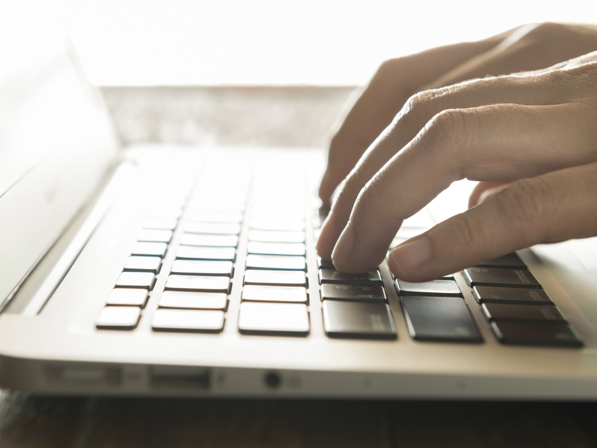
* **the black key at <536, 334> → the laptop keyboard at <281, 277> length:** 2.2 inches
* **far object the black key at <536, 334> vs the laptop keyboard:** The laptop keyboard
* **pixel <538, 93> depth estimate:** 5.7 inches
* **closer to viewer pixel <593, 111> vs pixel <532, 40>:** Pixel <593, 111>
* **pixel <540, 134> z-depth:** 5.3 inches
